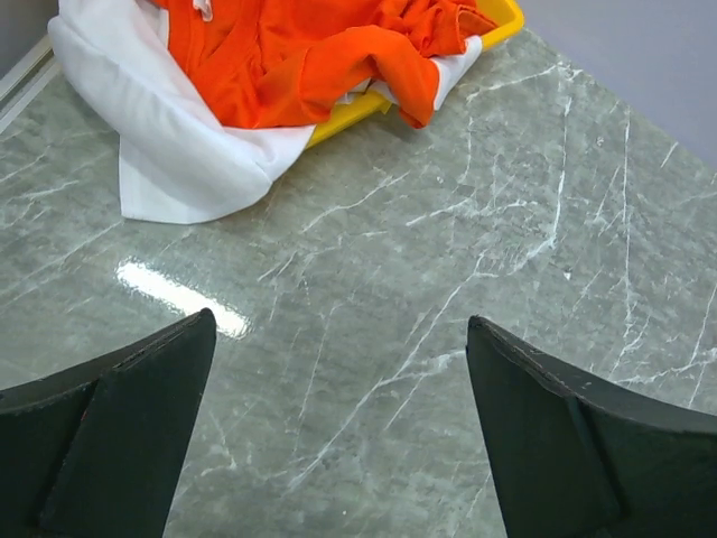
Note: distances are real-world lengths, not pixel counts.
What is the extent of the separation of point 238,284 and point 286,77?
0.16 m

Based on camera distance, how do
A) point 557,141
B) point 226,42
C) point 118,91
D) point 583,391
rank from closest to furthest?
point 583,391 → point 118,91 → point 226,42 → point 557,141

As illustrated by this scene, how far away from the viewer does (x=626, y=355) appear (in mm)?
477

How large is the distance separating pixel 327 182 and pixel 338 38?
12.8 cm

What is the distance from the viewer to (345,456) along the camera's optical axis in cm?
34.7

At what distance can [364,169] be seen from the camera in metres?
0.41

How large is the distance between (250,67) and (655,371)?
1.722 ft

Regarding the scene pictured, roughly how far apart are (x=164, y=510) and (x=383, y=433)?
0.880 ft

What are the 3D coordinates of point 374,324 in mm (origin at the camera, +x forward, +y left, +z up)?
(381, -16, -46)

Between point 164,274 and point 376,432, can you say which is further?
point 376,432

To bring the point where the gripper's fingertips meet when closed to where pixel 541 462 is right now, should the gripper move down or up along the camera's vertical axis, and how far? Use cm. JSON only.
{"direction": "down", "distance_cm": 2.2}

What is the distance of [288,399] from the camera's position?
34.2cm

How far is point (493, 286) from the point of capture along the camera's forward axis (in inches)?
17.14

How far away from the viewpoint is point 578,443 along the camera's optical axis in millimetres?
75

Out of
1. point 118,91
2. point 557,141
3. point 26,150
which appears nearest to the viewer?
point 118,91

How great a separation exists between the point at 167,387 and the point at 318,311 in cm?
25.4

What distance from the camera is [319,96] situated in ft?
0.99

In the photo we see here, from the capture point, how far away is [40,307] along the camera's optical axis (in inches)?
11.77

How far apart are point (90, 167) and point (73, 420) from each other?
1.031 feet

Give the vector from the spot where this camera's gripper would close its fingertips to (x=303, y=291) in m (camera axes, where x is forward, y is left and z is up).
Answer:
(0.217, 0.039, 0.001)

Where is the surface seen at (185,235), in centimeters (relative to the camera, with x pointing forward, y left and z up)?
(34.3, 13.5, 2.8)

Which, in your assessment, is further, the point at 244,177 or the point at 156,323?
the point at 156,323

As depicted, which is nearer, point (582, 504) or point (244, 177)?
point (582, 504)

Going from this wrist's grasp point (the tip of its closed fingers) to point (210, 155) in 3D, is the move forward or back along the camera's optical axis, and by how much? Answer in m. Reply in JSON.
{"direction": "forward", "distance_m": 0.144}

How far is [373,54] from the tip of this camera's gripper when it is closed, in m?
0.22

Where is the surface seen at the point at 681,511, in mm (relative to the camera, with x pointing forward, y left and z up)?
(55, -41, -31)

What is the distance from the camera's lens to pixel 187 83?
0.32 m
